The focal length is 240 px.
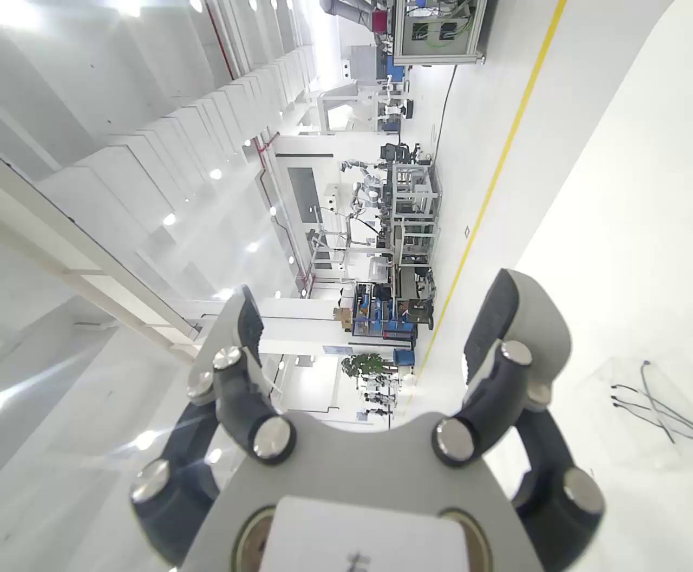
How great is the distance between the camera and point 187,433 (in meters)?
0.07

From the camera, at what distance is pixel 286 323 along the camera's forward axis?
470.4 cm

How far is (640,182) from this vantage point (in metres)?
0.31

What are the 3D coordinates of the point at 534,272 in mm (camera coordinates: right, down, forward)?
(386, 12, 557)

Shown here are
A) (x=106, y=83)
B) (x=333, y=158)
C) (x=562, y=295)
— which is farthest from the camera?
(x=333, y=158)

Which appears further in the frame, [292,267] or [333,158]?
[292,267]

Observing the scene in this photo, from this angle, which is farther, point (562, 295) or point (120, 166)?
point (120, 166)

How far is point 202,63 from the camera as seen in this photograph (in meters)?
3.62

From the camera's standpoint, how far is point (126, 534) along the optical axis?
310.3cm

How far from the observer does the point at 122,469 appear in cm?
301.9

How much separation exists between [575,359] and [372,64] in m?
5.94

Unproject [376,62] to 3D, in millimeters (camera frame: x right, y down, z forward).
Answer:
(170, -3965, 4675)

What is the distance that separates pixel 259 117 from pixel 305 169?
1.87 metres

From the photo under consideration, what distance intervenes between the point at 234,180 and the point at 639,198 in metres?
4.88

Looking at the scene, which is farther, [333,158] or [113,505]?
[333,158]

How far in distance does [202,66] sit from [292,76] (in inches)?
62.84

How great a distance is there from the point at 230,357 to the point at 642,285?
46.1 centimetres

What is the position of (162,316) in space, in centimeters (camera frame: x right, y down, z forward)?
(-232.1, 55.8, 273.9)

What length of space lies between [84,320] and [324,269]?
4.49 meters

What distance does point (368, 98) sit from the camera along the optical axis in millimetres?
4949

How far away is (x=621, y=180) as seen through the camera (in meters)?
0.34

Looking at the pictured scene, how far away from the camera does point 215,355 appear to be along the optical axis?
0.272ft

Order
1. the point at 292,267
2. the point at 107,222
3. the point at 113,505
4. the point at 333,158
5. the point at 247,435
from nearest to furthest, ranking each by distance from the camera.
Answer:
1. the point at 247,435
2. the point at 107,222
3. the point at 113,505
4. the point at 333,158
5. the point at 292,267
